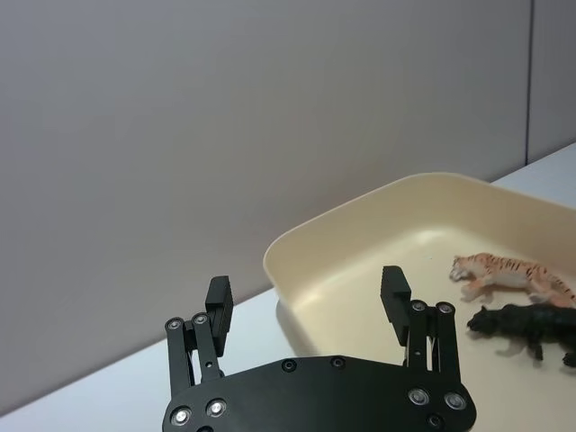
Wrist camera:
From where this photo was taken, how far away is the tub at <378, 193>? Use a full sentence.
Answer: Along the camera's viewing axis, the tub at <378, 193> is 421 millimetres out.
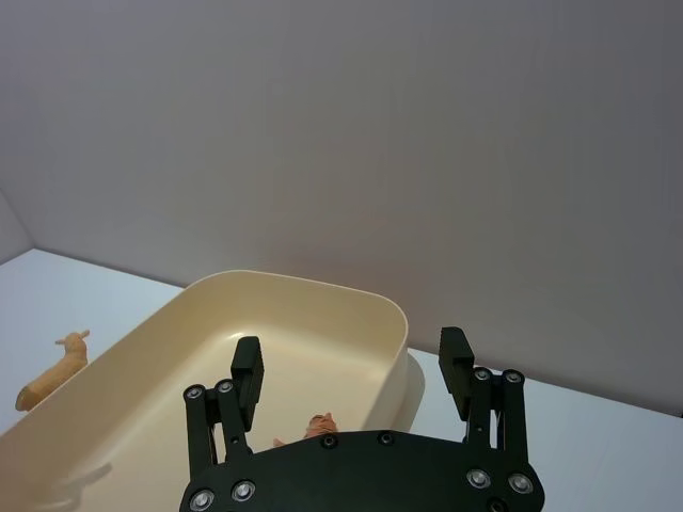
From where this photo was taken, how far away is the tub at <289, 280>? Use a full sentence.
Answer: Along the camera's viewing axis, the tub at <289, 280> is 424 millimetres out.
